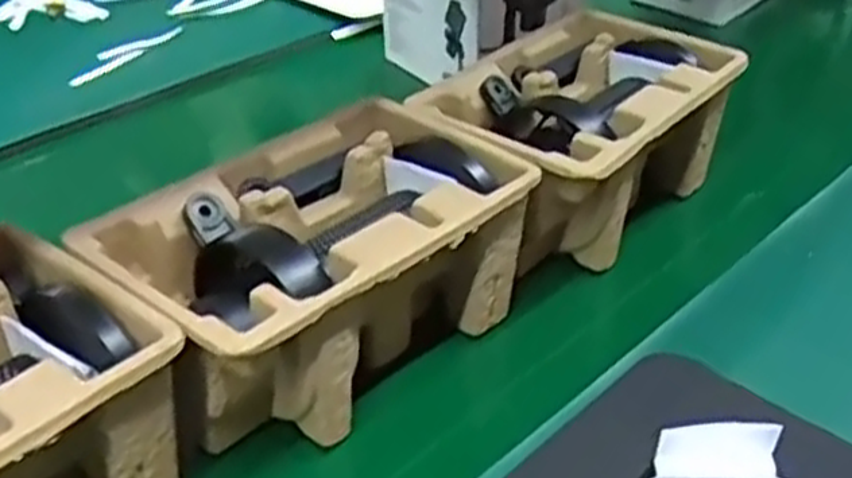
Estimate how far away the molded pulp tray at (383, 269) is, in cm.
54.8
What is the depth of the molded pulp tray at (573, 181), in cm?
67.4
